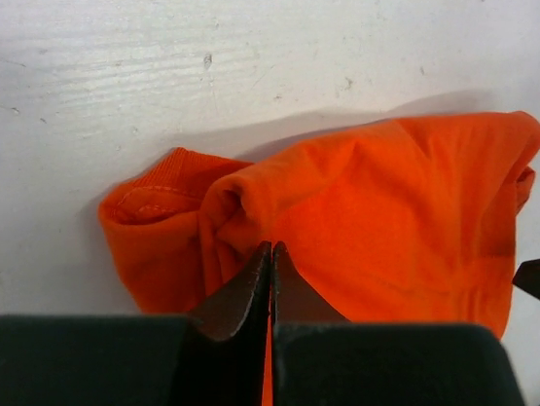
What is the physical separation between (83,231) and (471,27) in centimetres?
24.2

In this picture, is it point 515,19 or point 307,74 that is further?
point 515,19

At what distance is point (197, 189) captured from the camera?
14.3 cm

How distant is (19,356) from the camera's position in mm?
33

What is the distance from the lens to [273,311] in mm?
85

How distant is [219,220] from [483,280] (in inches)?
8.13

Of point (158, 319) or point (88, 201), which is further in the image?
point (88, 201)

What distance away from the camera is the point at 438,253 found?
0.709 feet

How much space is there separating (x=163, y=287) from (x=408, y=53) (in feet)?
0.556

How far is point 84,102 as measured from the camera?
0.121m

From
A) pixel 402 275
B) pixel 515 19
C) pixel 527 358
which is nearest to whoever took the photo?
pixel 402 275

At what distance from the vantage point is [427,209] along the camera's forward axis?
196 mm

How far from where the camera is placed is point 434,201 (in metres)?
0.197

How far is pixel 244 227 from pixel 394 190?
0.274 feet

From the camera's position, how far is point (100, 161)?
12.7 cm

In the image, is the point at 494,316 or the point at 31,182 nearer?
the point at 31,182

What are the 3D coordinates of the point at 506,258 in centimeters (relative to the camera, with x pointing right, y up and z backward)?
(16.7, -3.9, -25.7)

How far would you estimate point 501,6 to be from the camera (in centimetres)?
24.1

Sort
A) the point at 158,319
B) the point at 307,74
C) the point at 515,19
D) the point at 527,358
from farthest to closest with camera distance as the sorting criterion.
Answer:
the point at 527,358 > the point at 515,19 > the point at 307,74 > the point at 158,319

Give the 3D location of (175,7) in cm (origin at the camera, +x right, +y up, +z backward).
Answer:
(-3.2, 6.7, -13.0)

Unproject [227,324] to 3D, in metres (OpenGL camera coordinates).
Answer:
(-0.008, -0.024, -0.075)

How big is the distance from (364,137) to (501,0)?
0.555 feet

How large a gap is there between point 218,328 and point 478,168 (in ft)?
0.663
